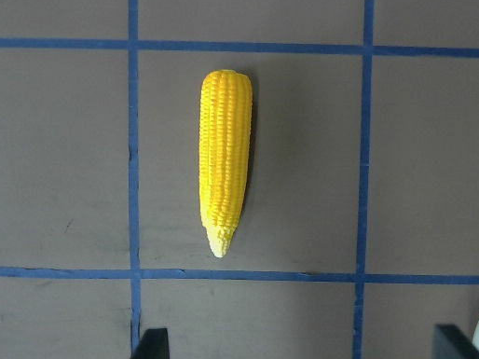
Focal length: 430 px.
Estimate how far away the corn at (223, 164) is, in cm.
42.3
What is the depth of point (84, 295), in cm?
46.6
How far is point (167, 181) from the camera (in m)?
0.456
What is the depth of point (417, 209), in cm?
45.6
